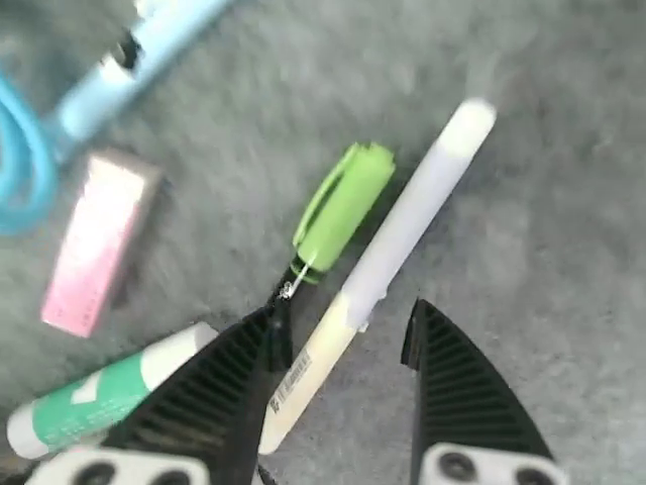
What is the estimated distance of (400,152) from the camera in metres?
0.138

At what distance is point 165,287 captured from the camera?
0.157 metres

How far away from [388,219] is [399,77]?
0.136 ft

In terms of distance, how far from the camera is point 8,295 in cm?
15.9

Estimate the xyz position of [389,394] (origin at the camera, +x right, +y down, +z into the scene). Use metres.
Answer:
(0.021, 0.058, 0.174)

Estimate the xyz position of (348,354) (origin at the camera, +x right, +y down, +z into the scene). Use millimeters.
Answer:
(6, 41, 166)

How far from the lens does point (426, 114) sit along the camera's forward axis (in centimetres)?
13.4

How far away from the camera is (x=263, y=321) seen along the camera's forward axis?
120 mm

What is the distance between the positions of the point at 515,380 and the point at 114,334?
148mm

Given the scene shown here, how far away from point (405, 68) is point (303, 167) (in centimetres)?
4.1

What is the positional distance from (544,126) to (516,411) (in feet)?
0.282

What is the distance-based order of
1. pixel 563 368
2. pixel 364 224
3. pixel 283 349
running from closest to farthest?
pixel 283 349 → pixel 364 224 → pixel 563 368

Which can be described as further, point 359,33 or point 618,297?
point 618,297

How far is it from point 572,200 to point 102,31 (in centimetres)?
14.7

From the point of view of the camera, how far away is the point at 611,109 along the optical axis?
133mm

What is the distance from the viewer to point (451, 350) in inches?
4.26

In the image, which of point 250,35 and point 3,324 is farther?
point 3,324

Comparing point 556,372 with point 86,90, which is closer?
point 86,90

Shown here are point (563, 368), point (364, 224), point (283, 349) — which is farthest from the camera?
point (563, 368)

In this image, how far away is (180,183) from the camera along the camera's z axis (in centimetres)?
14.3

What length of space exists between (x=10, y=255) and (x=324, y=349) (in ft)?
0.360

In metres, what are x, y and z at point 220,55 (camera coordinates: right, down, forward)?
(-0.032, -0.053, 0.129)

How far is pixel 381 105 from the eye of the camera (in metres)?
0.133
